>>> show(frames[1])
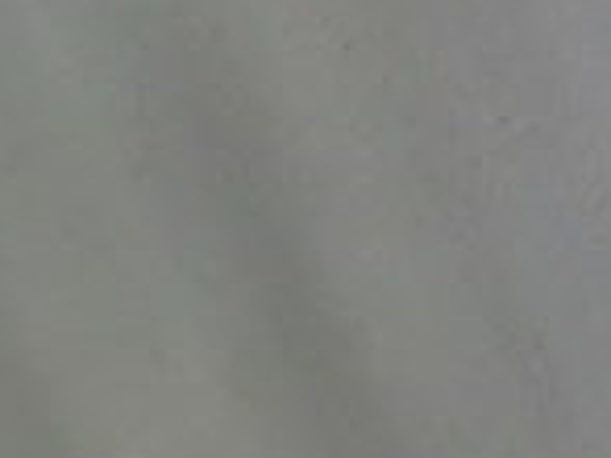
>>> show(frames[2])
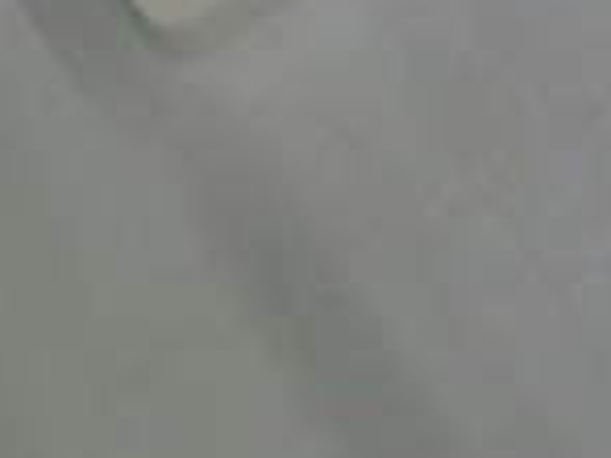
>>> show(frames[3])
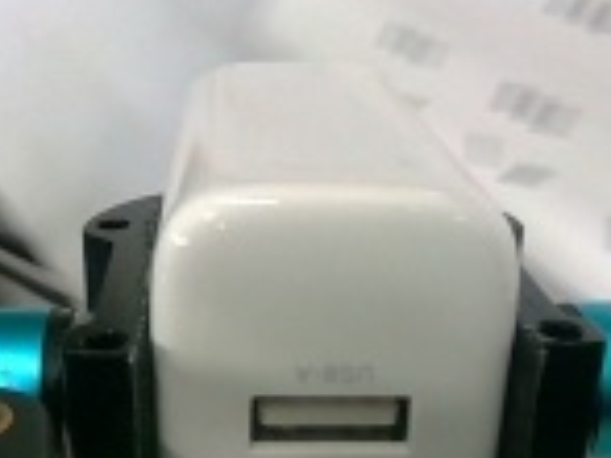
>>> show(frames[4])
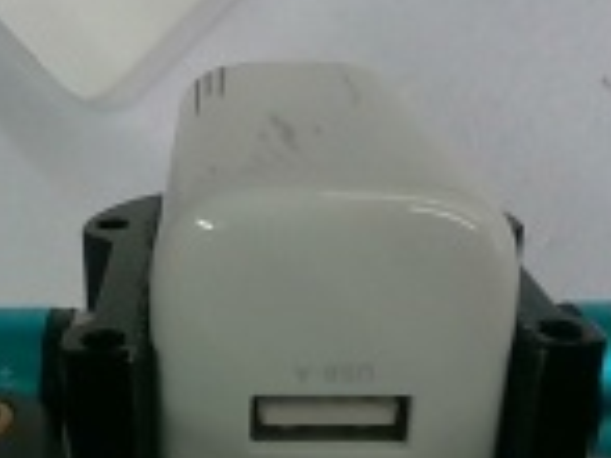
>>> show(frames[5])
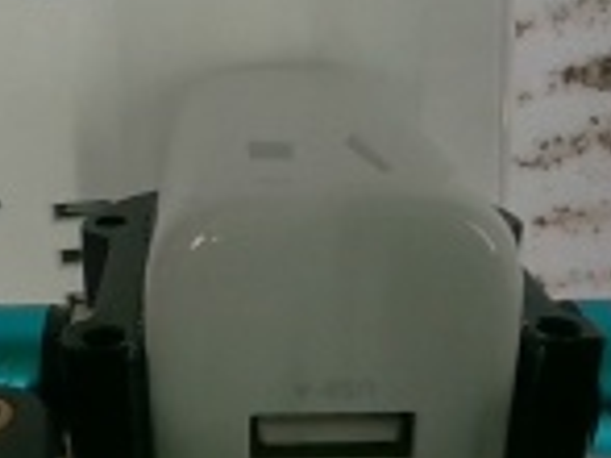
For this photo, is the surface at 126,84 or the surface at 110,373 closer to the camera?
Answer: the surface at 110,373
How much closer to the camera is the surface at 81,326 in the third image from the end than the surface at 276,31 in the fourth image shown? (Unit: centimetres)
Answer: 17.6 cm
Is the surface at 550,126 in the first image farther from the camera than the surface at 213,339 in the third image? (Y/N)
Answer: Y
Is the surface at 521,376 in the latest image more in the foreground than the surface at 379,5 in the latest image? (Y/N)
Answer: Y
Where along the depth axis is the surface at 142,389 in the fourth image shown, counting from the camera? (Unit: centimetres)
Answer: approx. 7.8 cm
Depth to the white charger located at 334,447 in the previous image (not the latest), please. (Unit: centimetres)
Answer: approx. 8.1 cm
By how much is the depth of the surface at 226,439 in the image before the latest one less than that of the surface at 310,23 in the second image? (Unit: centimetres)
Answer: 16.0 cm
